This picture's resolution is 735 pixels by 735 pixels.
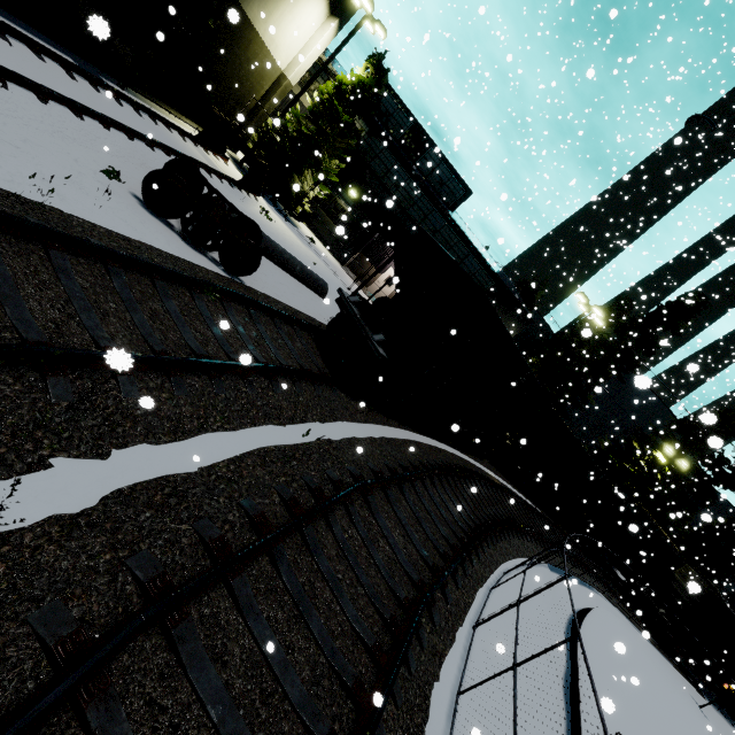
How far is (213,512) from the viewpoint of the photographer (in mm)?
4160

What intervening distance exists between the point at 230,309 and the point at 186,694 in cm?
630

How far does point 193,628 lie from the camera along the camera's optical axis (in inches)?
124

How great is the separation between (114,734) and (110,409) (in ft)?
9.13

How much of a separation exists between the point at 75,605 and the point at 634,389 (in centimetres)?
4317

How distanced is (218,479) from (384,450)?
5.41 m

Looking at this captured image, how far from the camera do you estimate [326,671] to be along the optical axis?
13.0ft

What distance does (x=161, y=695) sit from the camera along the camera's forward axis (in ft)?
9.05

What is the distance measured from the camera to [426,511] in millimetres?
8953

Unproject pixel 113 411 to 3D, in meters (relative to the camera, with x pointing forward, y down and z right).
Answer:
(4.04, 0.49, -2.80)

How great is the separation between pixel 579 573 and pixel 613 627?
9.42ft

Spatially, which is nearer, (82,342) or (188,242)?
(82,342)

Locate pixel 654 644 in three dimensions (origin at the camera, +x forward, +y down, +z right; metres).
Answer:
(23.62, 17.83, 18.42)

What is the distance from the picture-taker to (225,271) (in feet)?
30.5

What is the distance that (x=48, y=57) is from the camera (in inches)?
354

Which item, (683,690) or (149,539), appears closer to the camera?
(149,539)

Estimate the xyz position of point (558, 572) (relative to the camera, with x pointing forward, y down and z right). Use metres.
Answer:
(17.70, 9.88, 9.21)

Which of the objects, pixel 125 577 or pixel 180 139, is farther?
pixel 180 139

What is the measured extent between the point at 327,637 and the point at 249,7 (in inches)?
850

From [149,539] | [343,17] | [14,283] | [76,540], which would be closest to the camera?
[76,540]

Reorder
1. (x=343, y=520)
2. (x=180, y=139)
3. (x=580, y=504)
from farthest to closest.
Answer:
1. (x=580, y=504)
2. (x=180, y=139)
3. (x=343, y=520)

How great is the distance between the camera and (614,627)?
56.1 feet

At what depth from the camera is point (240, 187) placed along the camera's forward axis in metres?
16.4
